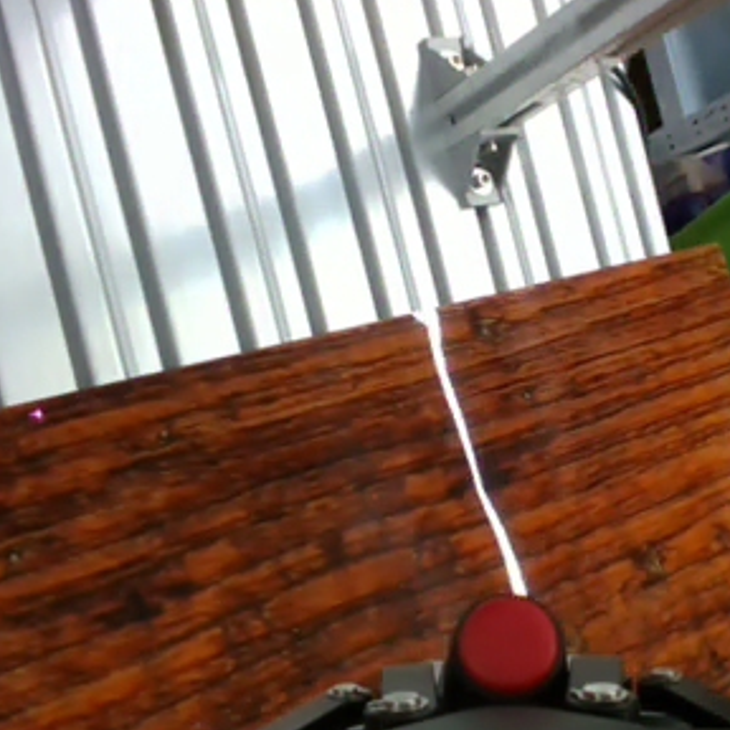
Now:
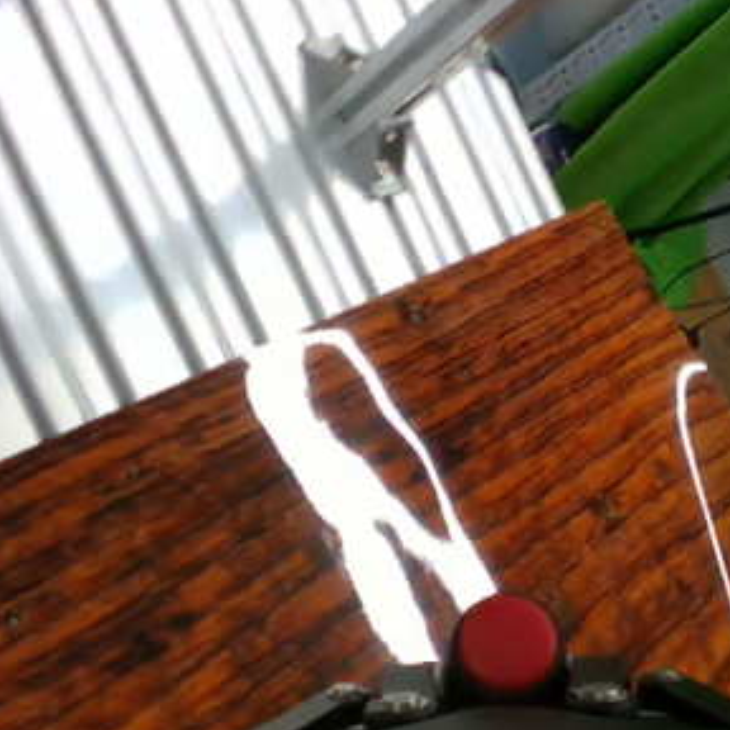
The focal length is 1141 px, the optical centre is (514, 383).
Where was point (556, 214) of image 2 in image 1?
[661, 250]
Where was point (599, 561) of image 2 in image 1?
[629, 614]
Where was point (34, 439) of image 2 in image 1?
[72, 387]
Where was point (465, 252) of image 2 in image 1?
[554, 274]
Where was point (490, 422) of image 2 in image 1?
[542, 451]
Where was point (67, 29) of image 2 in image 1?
out of view
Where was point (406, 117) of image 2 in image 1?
[513, 130]
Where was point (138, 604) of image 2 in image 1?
[139, 564]
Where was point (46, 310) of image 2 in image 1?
[111, 265]
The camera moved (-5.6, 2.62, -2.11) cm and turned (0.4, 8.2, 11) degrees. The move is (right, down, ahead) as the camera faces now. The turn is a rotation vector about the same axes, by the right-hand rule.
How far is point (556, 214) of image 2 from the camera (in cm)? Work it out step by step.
Same point in image 1: (661, 250)
Lens distortion: small
Without the rotation = (661, 250) rotated by (-0.4, -8.2, -11) degrees = (471, 249)
Shift in x = 471 - 556 = -85 px
Pixels from centre = 471 - 514 = -43 px
Depth = (focal length · move right - pixels from centre · move ahead) / shift = (1141 · (-5.6) - (-43) · (-2.11)) / (-85) = (-6389.6 - 90.73) / (-85) = -6480.33 / (-85) = 76.2 cm
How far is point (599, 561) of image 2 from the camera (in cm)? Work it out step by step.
Same point in image 1: (629, 614)
Lens distortion: small
Without the rotation = (629, 614) rotated by (-0.4, -8.2, -11) degrees = (509, 610)
Shift in x = 509 - 599 = -90 px
Pixels from centre = 509 - 514 = -5 px
Depth = (focal length · move right - pixels from centre · move ahead) / shift = (1141 · (-5.6) - (-5) · (-2.11)) / (-90) = (-6389.6 - 10.55) / (-90) = -6400.15 / (-90) = 71.1 cm
